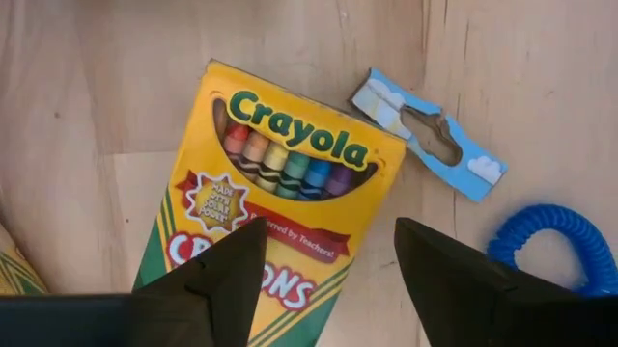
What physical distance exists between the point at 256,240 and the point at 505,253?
0.109 m

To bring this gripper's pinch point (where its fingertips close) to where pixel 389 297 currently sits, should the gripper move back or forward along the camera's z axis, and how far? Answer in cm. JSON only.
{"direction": "forward", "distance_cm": 3.2}

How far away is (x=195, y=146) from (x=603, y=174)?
0.164 m

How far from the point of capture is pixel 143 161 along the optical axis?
134 mm

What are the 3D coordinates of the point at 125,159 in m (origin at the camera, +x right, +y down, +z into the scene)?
(-0.078, -0.007, 0.134)

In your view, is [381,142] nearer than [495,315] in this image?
No

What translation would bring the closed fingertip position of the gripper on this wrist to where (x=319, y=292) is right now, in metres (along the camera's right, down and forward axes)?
(-0.006, 0.022, -0.002)

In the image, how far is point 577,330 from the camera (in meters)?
0.045

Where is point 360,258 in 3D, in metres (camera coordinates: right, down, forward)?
(0.024, 0.037, 0.139)

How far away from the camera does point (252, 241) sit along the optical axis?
0.086 meters

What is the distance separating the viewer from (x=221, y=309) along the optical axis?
0.209 feet

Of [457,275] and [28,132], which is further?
[28,132]

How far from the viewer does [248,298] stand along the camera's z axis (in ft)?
0.274

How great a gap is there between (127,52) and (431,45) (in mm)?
122

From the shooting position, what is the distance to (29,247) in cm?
14.2

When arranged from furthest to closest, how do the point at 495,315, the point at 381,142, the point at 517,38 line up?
the point at 517,38
the point at 381,142
the point at 495,315

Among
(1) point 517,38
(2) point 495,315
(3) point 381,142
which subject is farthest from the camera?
(1) point 517,38

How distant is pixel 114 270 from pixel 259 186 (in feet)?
0.299

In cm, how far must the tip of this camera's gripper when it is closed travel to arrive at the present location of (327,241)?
0.6

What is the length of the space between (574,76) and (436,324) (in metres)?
0.115

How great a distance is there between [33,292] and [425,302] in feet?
0.524

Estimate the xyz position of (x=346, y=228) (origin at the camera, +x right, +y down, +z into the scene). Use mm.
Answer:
(13, 18, 104)

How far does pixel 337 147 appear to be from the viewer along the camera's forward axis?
0.333 ft

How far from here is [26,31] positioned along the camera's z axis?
12.6 centimetres

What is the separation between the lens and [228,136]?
0.103 meters

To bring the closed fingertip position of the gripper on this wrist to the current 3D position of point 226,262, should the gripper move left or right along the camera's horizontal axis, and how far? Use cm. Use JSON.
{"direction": "left", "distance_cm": 2.9}

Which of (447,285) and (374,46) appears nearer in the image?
(447,285)
